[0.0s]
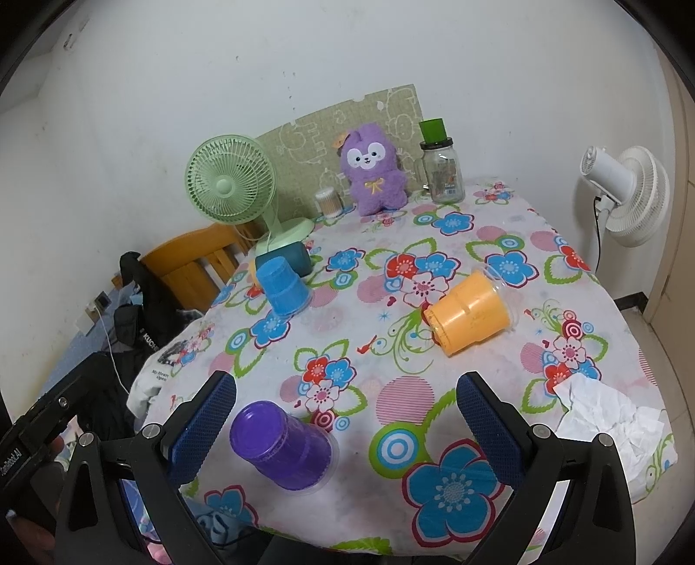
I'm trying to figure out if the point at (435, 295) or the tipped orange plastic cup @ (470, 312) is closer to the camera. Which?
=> The tipped orange plastic cup @ (470, 312).
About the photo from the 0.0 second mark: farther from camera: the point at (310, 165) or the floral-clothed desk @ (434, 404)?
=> The point at (310, 165).
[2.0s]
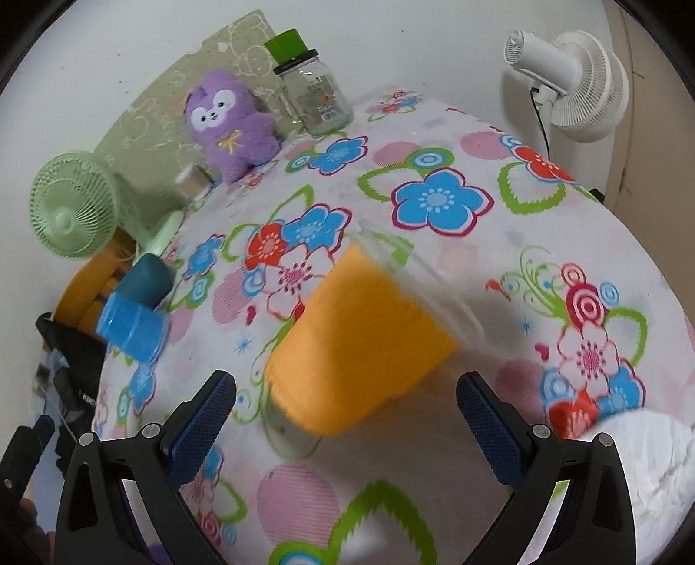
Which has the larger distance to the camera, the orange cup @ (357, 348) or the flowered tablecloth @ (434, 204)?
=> The flowered tablecloth.
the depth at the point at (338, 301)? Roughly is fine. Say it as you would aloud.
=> Ten centimetres.
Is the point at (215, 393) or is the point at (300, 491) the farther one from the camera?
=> The point at (300, 491).
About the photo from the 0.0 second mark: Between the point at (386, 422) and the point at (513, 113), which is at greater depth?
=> The point at (513, 113).
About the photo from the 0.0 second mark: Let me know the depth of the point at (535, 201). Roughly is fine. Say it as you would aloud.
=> Sixty centimetres.
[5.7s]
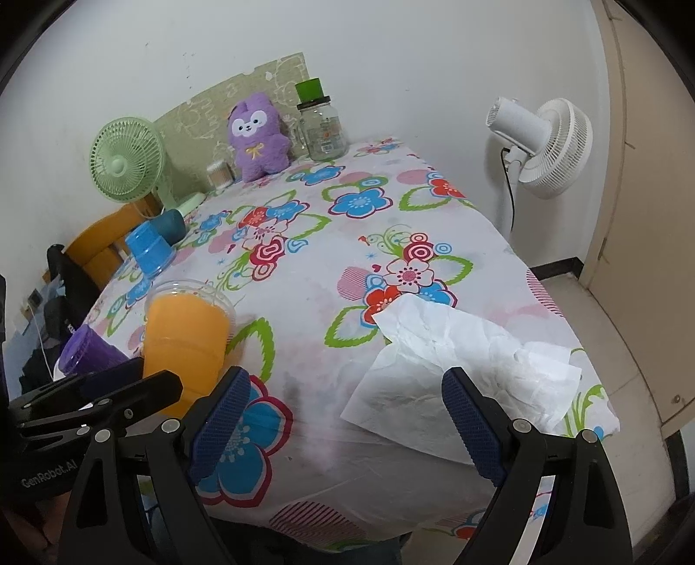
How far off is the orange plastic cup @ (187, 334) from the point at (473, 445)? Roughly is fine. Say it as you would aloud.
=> Sixteen centimetres.
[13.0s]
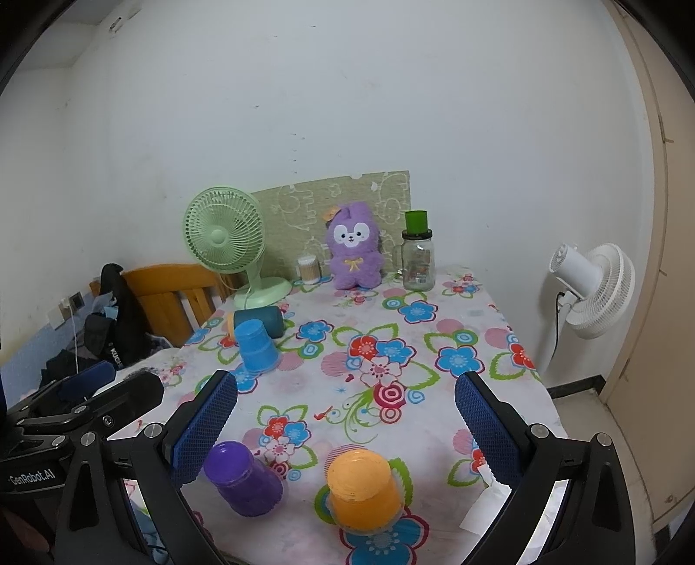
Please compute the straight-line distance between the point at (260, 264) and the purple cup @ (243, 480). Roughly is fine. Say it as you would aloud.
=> Sixty-one centimetres.
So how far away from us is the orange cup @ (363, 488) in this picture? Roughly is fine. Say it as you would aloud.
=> Seventeen centimetres.
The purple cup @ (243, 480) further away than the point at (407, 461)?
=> No.
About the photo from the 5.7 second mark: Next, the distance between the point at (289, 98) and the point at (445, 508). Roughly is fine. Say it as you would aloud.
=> Seventy-six centimetres.
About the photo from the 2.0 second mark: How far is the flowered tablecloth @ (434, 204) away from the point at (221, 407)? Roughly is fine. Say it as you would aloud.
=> Nineteen centimetres.
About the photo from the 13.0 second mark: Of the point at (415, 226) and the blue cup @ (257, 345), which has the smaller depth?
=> The blue cup @ (257, 345).
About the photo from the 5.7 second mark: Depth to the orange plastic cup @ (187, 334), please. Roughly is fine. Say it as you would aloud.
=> Fifteen centimetres.
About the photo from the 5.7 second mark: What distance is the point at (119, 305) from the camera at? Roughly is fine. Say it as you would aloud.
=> Thirty-three centimetres.
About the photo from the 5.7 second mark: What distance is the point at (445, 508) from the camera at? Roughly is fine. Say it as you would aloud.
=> Nine centimetres.
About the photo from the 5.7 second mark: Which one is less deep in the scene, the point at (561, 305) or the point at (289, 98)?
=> The point at (289, 98).
